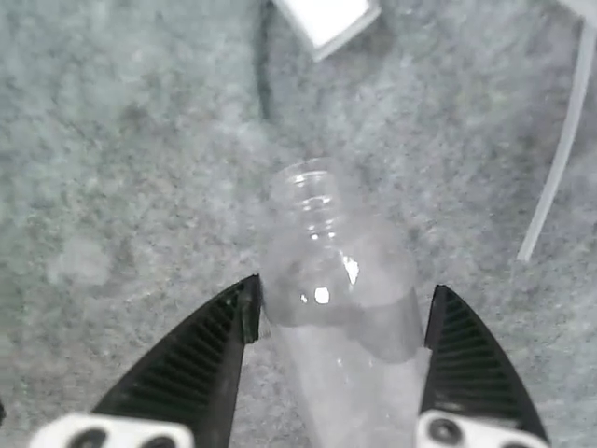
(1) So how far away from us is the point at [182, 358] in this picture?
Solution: I'd estimate 3.8 in.
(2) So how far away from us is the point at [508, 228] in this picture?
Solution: I'd estimate 5.4 in.
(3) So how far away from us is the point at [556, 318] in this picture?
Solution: I'd estimate 6.0 in.
